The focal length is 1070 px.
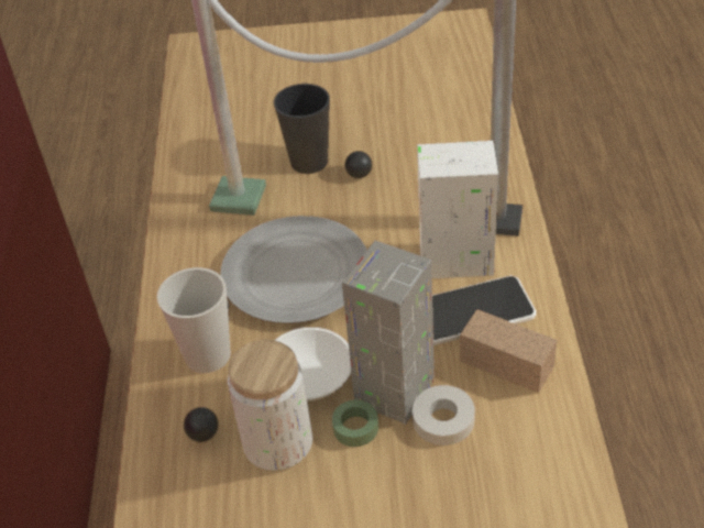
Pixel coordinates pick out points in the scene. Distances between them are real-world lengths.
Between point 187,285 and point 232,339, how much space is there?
0.100 m

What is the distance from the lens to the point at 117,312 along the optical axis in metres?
2.472

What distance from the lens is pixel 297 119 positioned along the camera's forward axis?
145.3cm

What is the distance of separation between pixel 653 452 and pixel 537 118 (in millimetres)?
1093

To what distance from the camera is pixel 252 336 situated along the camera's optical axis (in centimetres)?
132.7

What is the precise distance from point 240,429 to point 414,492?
0.199m

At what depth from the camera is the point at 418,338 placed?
1157mm

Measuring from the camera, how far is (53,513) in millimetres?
1869

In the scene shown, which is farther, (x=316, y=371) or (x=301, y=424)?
(x=316, y=371)

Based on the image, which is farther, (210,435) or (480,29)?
(480,29)

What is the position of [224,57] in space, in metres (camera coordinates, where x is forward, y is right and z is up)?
(1.758, -0.208, 0.337)

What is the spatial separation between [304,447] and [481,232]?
34.9 cm

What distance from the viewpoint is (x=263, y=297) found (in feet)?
4.474

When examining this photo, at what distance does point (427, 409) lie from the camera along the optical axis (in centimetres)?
120.5

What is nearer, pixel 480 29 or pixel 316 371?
pixel 316 371

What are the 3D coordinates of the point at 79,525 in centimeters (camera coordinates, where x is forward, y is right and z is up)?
(202.4, -51.0, -49.0)

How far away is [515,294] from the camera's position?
1.334m
